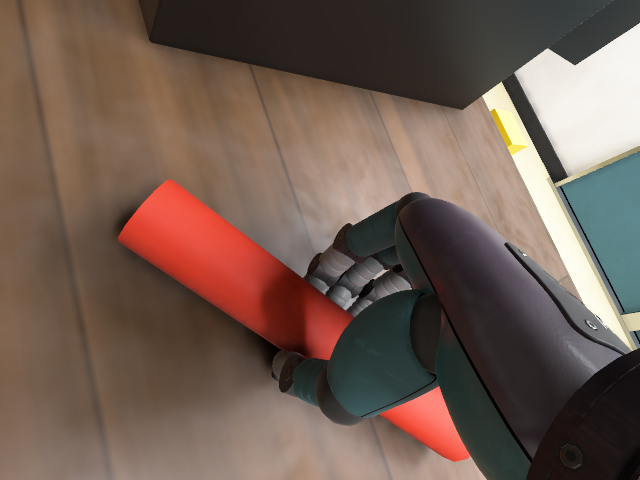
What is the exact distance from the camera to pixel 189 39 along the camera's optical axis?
22.1 centimetres

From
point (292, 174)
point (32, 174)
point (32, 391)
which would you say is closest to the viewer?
point (32, 391)

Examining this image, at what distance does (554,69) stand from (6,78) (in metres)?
3.79

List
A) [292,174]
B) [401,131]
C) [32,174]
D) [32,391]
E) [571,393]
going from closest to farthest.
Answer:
1. [571,393]
2. [32,391]
3. [32,174]
4. [292,174]
5. [401,131]

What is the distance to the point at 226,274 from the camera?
6.08 inches

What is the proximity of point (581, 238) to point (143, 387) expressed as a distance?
3.50 metres

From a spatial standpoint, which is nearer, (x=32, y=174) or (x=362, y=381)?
(x=362, y=381)

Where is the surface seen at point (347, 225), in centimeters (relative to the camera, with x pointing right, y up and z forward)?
(1.4, 0.7, 18.0)

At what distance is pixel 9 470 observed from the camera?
0.12 meters

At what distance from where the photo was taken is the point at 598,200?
2782 millimetres

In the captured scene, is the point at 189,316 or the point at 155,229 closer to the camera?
the point at 155,229

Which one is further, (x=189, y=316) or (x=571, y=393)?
(x=189, y=316)

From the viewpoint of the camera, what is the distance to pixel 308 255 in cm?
22.6

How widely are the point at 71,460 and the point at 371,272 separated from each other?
151 mm

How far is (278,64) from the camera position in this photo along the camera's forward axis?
267mm

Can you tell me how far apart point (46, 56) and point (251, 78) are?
0.394 ft

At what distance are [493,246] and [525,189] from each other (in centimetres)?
45.4

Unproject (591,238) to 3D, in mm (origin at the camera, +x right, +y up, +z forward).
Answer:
(2195, 12, 2847)

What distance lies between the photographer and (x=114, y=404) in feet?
0.47

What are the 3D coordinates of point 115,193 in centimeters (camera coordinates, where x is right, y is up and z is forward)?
(-10.0, 2.3, 17.2)

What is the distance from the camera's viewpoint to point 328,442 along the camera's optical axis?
188 millimetres

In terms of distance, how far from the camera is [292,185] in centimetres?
24.0

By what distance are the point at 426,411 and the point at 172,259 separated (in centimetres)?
15.3
